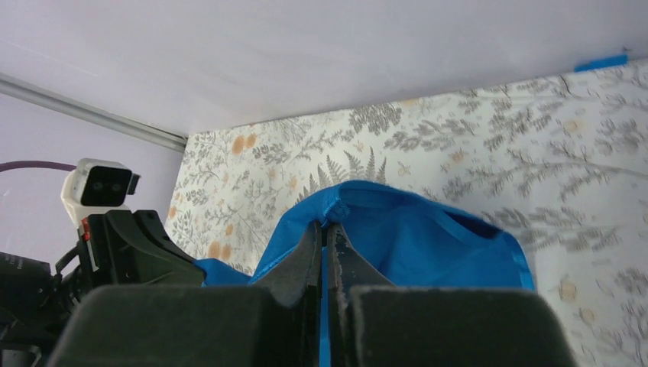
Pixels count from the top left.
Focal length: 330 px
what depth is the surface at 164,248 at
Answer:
Around 0.291 m
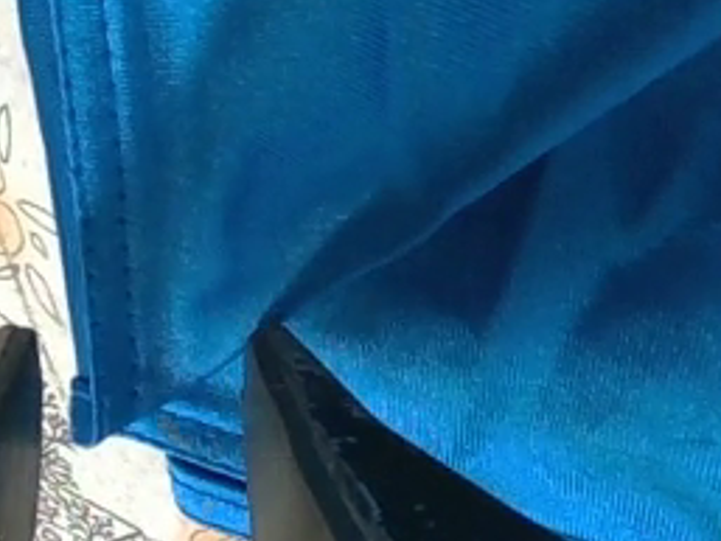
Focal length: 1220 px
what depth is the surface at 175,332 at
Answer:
Around 0.157 m
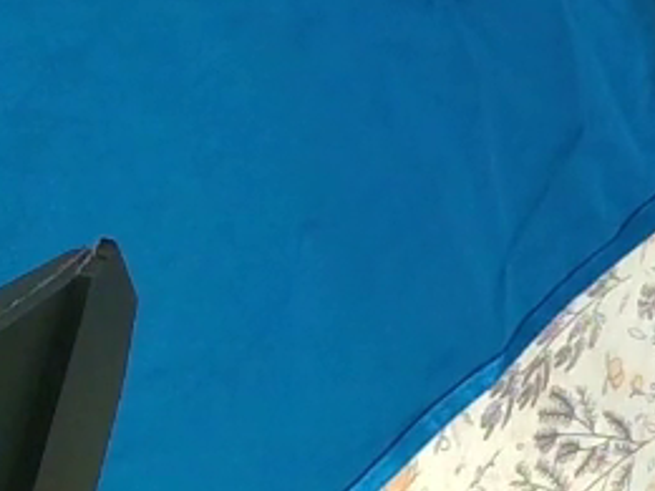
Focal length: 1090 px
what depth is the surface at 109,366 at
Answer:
Around 0.146 m
